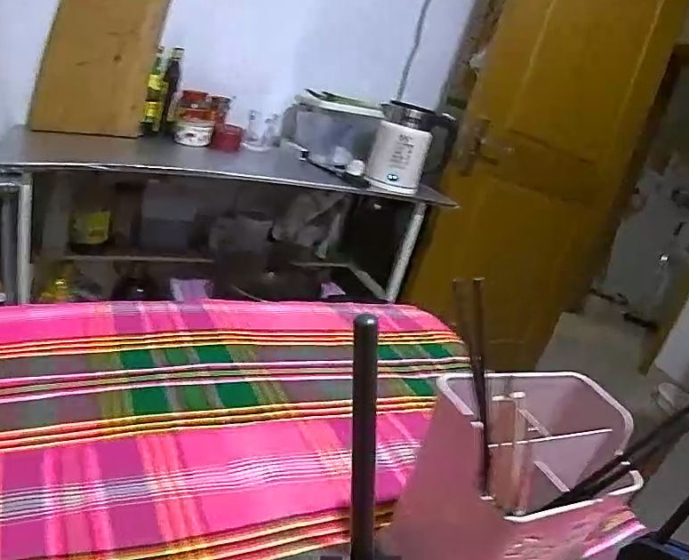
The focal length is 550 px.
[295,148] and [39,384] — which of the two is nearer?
[39,384]

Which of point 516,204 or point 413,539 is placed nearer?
point 413,539

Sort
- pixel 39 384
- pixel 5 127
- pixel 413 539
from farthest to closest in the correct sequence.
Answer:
1. pixel 5 127
2. pixel 39 384
3. pixel 413 539

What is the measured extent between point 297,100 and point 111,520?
1.477 metres

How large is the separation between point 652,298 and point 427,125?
309.0cm

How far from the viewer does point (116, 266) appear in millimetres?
1560

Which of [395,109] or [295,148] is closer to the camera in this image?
[395,109]

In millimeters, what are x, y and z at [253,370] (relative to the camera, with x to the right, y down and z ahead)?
(-89, 87, 527)

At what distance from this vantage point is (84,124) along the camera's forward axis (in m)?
1.366

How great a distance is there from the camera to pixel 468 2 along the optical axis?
5.740ft

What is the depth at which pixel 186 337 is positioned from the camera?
0.558 m

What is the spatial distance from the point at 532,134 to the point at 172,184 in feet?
3.624

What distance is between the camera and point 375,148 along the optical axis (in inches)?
56.52

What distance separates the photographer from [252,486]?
37.7cm

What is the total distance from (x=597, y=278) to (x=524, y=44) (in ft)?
7.997

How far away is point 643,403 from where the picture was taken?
8.139 ft

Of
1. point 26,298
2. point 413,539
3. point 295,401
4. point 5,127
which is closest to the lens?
point 413,539

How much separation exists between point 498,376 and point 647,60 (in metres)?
1.934

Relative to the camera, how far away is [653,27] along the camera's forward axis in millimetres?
1642

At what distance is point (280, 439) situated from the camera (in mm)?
438

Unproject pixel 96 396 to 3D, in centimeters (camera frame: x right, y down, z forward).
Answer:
(-21.4, 8.9, 42.9)

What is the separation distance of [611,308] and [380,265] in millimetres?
2540

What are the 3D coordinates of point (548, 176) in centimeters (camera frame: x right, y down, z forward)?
(68.6, -38.7, 178.1)
